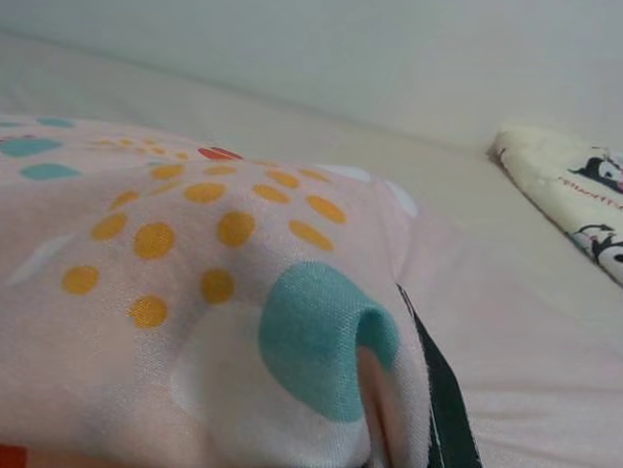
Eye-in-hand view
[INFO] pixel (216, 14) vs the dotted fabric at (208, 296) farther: pixel (216, 14)
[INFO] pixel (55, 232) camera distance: 80 mm
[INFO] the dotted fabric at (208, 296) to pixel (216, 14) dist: 918 mm
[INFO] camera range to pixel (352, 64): 917 mm
